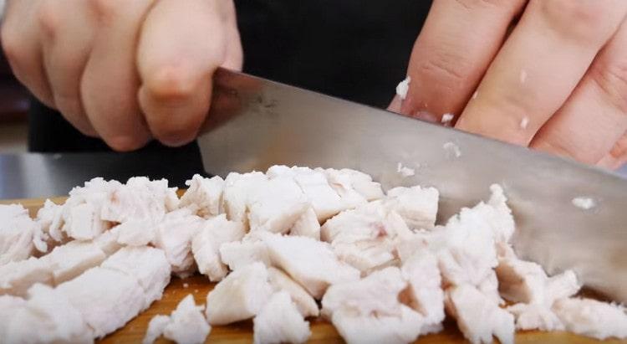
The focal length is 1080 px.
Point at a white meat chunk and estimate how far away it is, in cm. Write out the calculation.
Pixel: (308, 262)
Edges: (263, 240), (356, 279)
Span in pixels = sqrt((356 - 263)^2 + (279 - 240)^2) = 101 px
Real span: about 2.9 cm
Distance from the camera = focal length * real span / span in pixels = 1080 * 2.9 / 101 = 31.0 cm
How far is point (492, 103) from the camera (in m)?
0.361
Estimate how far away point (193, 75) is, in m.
0.398
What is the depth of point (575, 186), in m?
0.317
